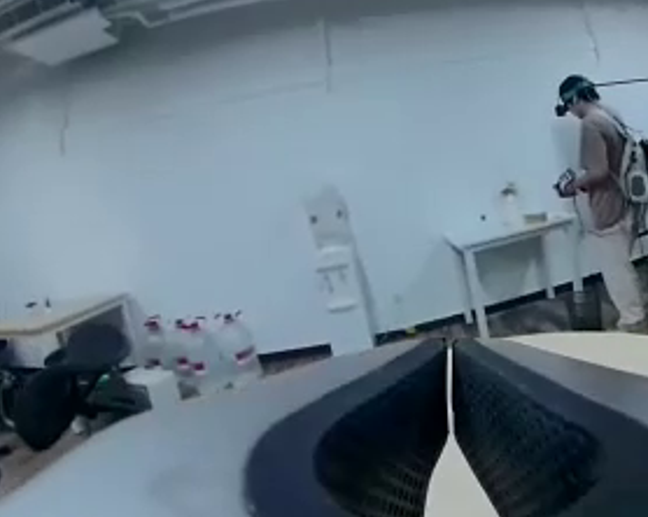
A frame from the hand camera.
How far from the camera would you say the point at (180, 64) is, in feet?
About 8.8 ft
Need depth of the point at (315, 334) from the camera. I need it in feet.
About 9.4 ft
What is the true 3D distance from the point at (392, 24) to the point at (630, 29), in feet?
About 7.8 ft
What is the depth value of the point at (630, 29), in feet?
About 6.5 ft
